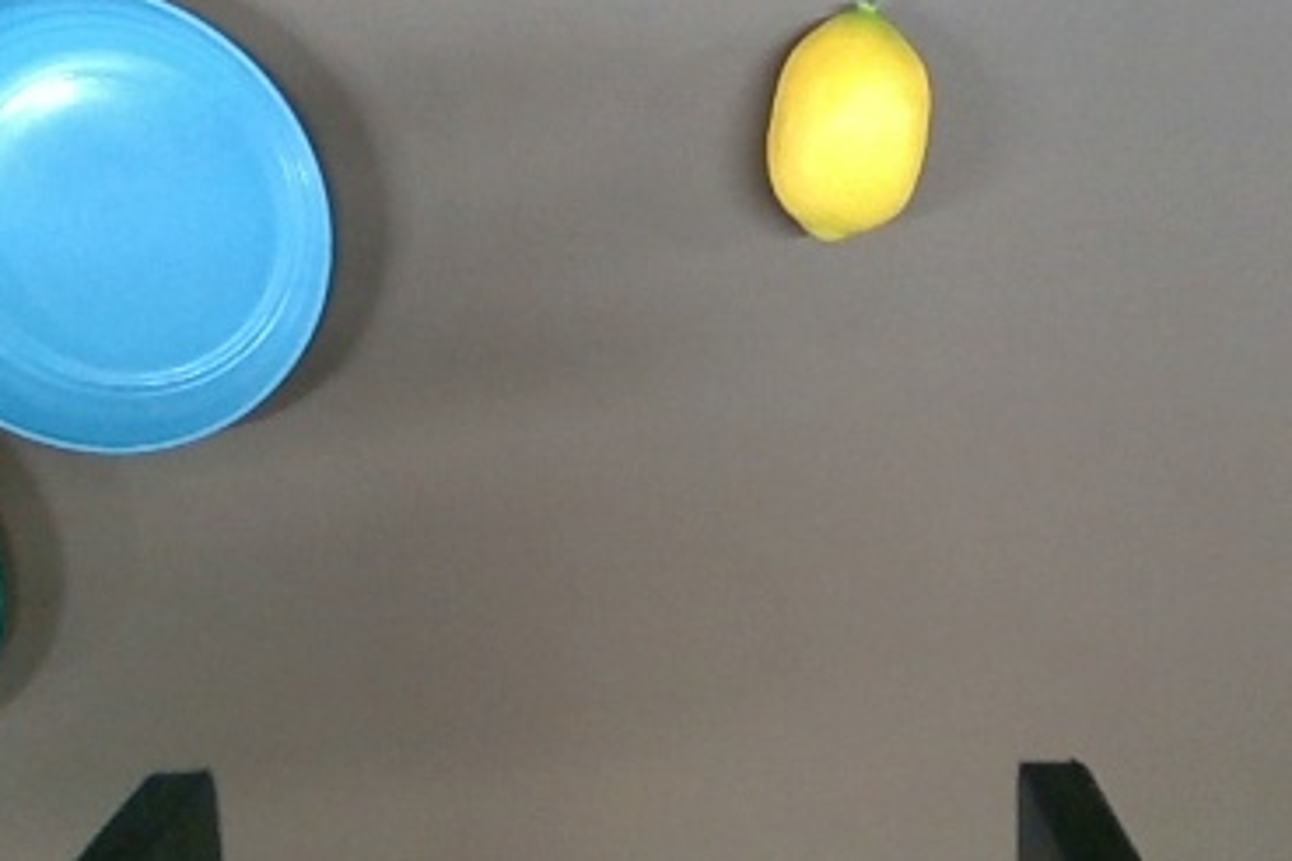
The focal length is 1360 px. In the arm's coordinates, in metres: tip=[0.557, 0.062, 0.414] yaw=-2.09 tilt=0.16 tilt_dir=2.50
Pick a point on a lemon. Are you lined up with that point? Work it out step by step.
Lemon: at (849, 131)
Spot straight below the gripper: (695, 161)
Error right in the picture ≈ 0.058 m
Error up in the picture ≈ 0.022 m
Picture right, in the arm's axes = (cos(yaw), sin(yaw)) = (cos(-2.09), sin(-2.09)) = (-0.496, -0.868)
Picture up, in the arm's axes = (-sin(yaw), cos(yaw)) = (0.868, -0.496)
Move = error right * picture right + error up * picture up = 0.058 * (-0.496, -0.868) + 0.022 * (0.868, -0.496) = (-0.010, -0.061) m
New position = tip + move = (0.557, 0.062) + (-0.010, -0.061) = (0.547, 0.001) m
Length of the move = sqrt((-0.010)^2 + (-0.061)^2) = 0.062 m
Lined up (within 0.02 m)? 0.062 >= 0.02, so no
